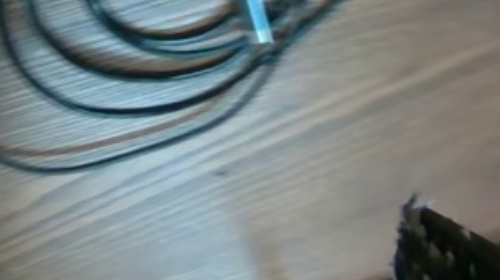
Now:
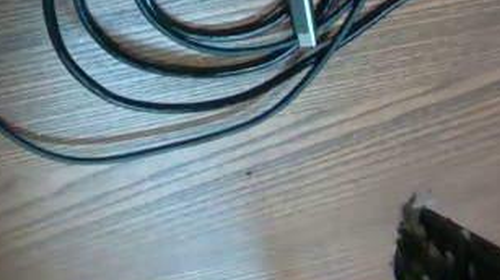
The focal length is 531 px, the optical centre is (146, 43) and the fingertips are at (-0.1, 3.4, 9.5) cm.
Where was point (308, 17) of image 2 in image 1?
[260, 14]
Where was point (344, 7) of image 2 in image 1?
[294, 3]
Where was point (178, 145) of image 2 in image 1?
[147, 149]
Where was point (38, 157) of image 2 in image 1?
[10, 170]
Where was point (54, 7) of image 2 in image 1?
[8, 22]
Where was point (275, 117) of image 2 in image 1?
[241, 116]
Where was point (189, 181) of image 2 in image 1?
[164, 185]
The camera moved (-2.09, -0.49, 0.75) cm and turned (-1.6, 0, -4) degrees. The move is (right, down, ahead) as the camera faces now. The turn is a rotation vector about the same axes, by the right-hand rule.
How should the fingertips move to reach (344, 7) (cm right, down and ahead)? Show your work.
Same point in image 1: (294, 3)
Lens distortion: small
With the camera's turn undone = (294, 3) rotated by (1.6, 0, 4) degrees = (297, -1)
Shift in x = 297 - 344 = -47 px
Pixels from centre = 297 - 146 = 151 px
Depth = (focal length · move right - pixels from centre · move ahead) / shift = (531 · (-2.09) - 151 · 0.75) / (-47) = (-1109.79 - 113.25) / (-47) = -1223.04 / (-47) = 26.0 cm
Right of the camera = (x - centre x) · depth / focal length = (344 - 146) · 26.0 / 531 = 9.7 cm
Down from the camera = (y - centre y) · depth / focal length = (7 - 43) · 26.0 / 531 = -1.8 cm
Offset = (right, down, depth) - fingertips = (9.7, -1.8, 26.0) - (-0.1, 3.4, 9.5) = (9.8, -5.2, 16.5) cm
If I closed now, would that point be between the fingertips? no
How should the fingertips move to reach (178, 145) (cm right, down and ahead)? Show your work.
Same point in image 1: (147, 149)
Lens distortion: small
With the camera's turn undone = (147, 149) rotated by (1.6, 0, 4) degrees = (140, 133)
Shift in x = 140 - 178 = -38 px
Pixels from centre = 140 - 146 = -6 px
Depth = (focal length · move right - pixels from centre · move ahead) / shift = (531 · (-2.09) - (-6) · 0.75) / (-38) = (-1109.79 - (-4.5)) / (-38) = -1105.29 / (-38) = 29.1 cm
Right of the camera = (x - centre x) · depth / focal length = (178 - 146) · 29.1 / 531 = 1.8 cm
Down from the camera = (y - centre y) · depth / focal length = (145 - 43) · 29.1 / 531 = 5.6 cm
Offset = (right, down, depth) - fingertips = (1.8, 5.6, 29.1) - (-0.1, 3.4, 9.5) = (1.9, 2.2, 19.6) cm
If I closed now, would that point be between the fingertips? no
